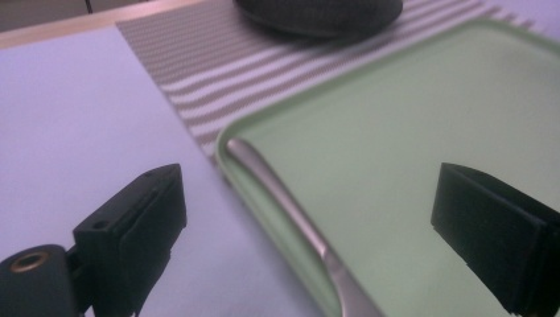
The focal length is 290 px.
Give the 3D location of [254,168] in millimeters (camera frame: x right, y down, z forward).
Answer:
(-19, 7, 206)

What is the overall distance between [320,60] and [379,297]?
0.229 m

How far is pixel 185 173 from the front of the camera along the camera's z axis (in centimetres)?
20.5

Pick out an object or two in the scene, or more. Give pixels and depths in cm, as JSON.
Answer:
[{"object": "knife", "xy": [293, 213], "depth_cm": 18.5}]

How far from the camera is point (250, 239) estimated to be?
0.580 ft

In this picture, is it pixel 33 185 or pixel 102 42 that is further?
pixel 102 42

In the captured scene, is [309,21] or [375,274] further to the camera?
[309,21]

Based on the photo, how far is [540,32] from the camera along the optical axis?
35.3cm

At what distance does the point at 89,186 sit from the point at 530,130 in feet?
1.146

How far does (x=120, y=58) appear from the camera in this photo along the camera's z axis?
29.3 centimetres

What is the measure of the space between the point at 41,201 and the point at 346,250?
0.654ft

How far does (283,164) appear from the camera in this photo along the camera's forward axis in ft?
0.687

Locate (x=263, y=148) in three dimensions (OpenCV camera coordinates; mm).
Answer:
(-13, -8, 218)

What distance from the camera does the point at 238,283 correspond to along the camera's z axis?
161 millimetres

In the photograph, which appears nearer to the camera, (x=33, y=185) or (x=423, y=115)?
(x=33, y=185)

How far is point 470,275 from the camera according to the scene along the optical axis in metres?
0.165

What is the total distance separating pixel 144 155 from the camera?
0.701 ft

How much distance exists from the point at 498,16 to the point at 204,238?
45.7 cm
